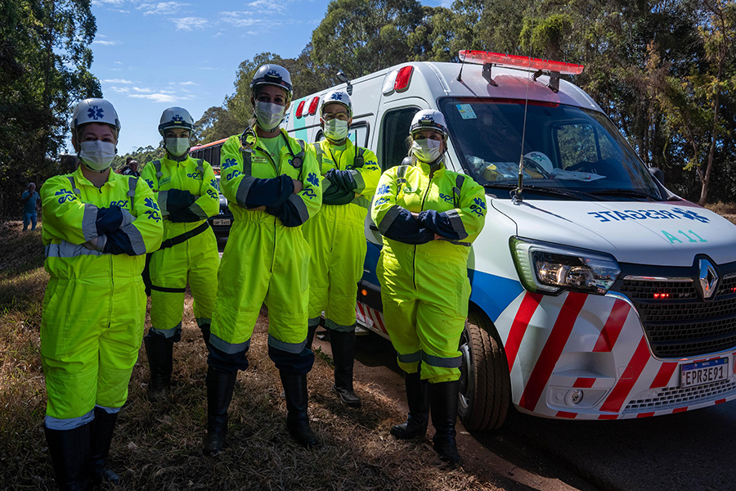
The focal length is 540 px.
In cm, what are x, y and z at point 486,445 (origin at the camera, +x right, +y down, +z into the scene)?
(81, 136, 365)

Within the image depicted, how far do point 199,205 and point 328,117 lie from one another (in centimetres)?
120

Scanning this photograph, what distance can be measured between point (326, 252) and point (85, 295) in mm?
1702

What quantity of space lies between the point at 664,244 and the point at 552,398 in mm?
1122

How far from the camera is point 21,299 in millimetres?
5949

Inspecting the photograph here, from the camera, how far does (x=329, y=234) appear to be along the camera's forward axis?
3.91m

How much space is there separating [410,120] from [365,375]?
229cm

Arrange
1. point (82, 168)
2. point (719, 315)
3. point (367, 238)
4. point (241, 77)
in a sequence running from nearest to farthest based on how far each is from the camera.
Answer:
point (82, 168) → point (719, 315) → point (367, 238) → point (241, 77)

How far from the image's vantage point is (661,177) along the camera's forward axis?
4496 millimetres

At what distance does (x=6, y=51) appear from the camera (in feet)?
50.6

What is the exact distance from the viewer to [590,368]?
123 inches

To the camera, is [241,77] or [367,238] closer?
[367,238]

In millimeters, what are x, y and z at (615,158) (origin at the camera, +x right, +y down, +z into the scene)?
(2044, -719, 4426)

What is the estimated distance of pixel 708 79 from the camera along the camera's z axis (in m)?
21.0

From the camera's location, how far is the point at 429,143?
332 cm

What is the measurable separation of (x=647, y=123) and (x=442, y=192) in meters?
24.1

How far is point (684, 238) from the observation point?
3271 mm

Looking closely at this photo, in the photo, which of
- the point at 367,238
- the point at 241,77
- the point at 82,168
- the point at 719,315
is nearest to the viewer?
the point at 82,168

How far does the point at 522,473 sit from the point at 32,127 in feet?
85.3

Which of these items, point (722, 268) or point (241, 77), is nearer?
point (722, 268)

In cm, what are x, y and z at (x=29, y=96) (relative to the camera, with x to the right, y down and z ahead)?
(-1511, -667, 2394)

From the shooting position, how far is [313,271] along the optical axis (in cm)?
390

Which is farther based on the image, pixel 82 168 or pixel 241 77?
pixel 241 77
